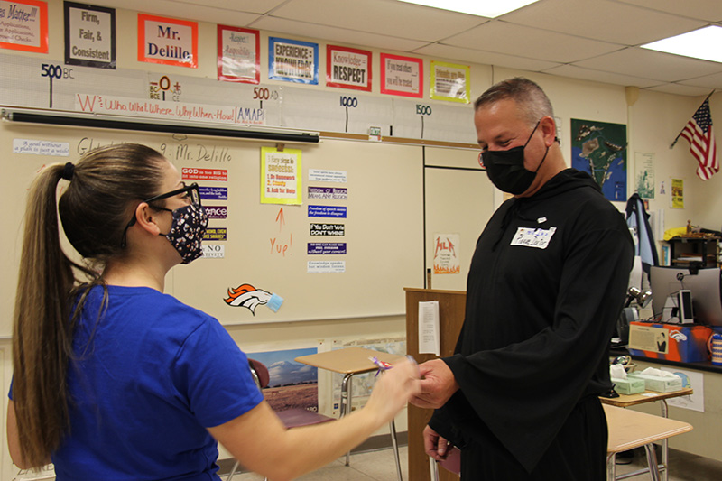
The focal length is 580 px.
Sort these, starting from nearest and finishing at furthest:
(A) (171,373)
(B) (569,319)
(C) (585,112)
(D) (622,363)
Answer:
(A) (171,373), (B) (569,319), (D) (622,363), (C) (585,112)

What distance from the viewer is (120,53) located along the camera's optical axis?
12.3 ft

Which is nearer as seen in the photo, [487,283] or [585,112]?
[487,283]

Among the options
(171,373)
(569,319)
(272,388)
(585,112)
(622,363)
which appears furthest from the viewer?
(585,112)

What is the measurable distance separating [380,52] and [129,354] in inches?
161

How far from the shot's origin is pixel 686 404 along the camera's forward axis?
3801 mm

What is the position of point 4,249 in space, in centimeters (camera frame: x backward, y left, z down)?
(-347, 213, 5)

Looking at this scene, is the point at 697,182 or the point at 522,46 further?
the point at 697,182

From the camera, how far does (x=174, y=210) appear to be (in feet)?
3.81

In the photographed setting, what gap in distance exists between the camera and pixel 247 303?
405cm

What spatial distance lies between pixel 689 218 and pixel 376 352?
445cm

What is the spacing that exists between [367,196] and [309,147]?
1.95ft

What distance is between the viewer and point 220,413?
95cm

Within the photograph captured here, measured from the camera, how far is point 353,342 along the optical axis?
4.42 meters

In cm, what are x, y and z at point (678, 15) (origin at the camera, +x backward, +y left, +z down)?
(-403, -221, -156)

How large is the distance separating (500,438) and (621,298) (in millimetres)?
442

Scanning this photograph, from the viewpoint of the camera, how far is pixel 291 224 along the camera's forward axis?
4219mm

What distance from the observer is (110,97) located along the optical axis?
3.70m

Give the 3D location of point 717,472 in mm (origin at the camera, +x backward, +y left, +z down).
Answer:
(-4086, -2517, 1635)

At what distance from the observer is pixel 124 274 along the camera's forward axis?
1.08 m

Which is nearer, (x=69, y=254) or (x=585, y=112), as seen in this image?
(x=69, y=254)

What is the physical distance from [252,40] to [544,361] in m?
3.51

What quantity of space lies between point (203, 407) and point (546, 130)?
1.19 meters
